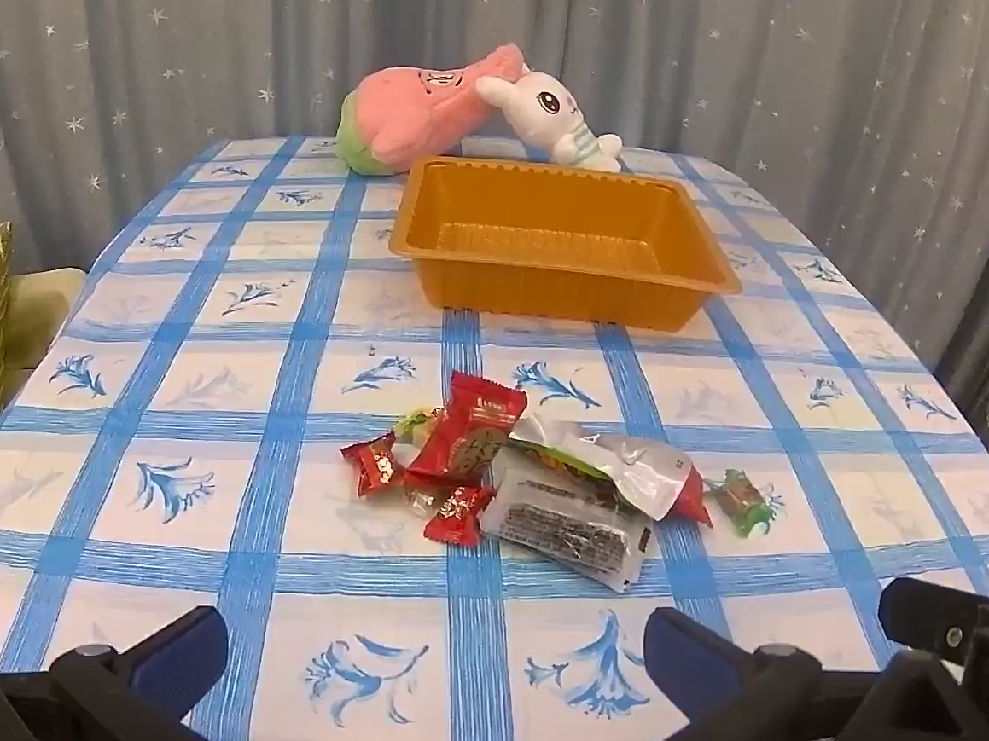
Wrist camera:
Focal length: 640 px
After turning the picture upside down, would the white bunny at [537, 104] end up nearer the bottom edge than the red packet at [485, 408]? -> yes
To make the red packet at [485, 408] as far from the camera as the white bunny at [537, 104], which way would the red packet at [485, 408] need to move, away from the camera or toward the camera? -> away from the camera
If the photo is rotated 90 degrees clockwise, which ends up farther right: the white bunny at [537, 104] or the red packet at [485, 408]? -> the white bunny
